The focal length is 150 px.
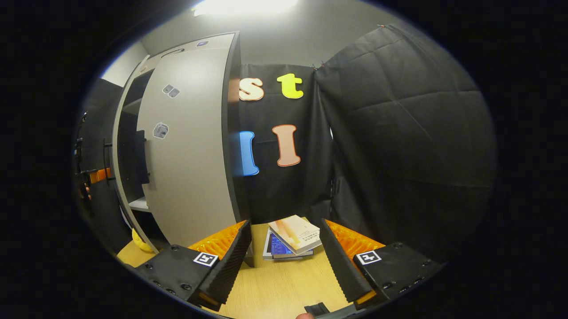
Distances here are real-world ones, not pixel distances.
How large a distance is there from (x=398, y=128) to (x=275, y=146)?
699mm

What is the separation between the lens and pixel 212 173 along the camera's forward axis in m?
0.350

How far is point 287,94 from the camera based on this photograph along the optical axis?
0.891 metres

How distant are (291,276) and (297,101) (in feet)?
3.796

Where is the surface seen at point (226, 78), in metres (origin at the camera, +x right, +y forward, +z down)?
(-0.144, 0.297, -0.290)

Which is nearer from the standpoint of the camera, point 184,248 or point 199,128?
point 184,248

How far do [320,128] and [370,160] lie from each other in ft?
1.517

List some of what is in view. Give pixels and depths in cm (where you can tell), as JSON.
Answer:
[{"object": "black cloth wall", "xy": [399, 155], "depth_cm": 43.6}, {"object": "white shelf", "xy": [140, 204]}, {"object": "wooden table", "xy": [284, 283]}]

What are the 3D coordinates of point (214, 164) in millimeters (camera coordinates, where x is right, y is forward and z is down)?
(-165, 346, -25)

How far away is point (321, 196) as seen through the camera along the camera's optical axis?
105.9 centimetres

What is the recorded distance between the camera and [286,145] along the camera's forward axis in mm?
923

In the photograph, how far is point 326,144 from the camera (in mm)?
961

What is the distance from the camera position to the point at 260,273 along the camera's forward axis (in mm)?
490

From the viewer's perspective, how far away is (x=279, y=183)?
0.954 m

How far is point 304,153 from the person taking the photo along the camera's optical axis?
0.983 m

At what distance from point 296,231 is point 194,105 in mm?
702

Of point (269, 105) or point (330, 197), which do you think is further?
point (330, 197)

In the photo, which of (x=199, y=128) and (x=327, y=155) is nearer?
(x=199, y=128)
